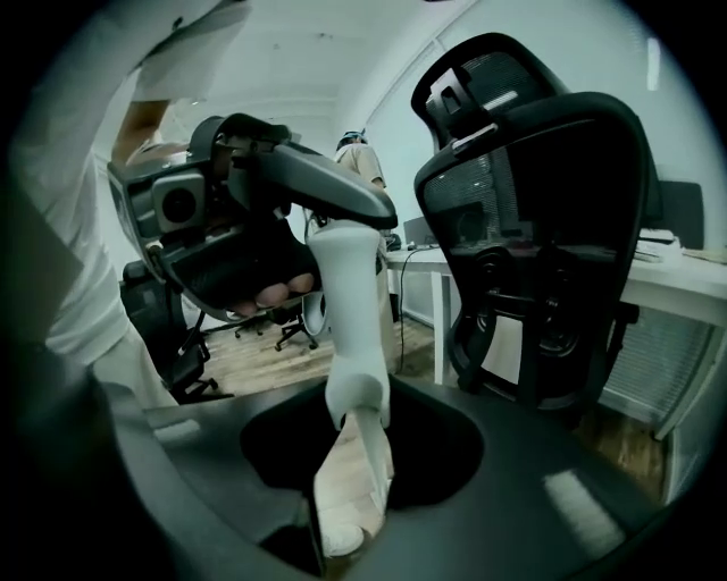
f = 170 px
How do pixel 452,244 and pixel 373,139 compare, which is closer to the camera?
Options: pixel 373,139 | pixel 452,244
pixel 452,244
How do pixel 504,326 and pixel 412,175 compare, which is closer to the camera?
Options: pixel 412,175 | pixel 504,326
pixel 504,326
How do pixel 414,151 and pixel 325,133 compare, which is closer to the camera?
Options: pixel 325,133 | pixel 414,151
pixel 414,151
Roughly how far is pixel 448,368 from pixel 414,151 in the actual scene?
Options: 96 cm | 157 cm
157 cm
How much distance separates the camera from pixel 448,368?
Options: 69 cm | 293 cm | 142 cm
69 cm
